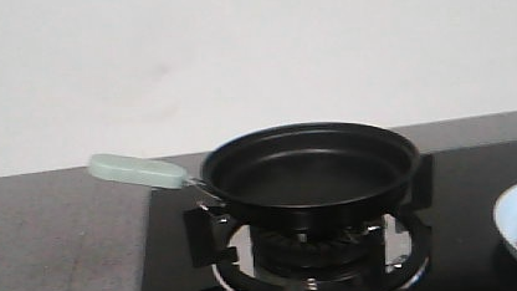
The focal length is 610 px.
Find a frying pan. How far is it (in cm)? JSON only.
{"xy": [323, 177], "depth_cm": 50.4}
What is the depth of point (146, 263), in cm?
51.8
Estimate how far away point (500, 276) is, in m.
0.46
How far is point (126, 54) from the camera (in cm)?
67.4
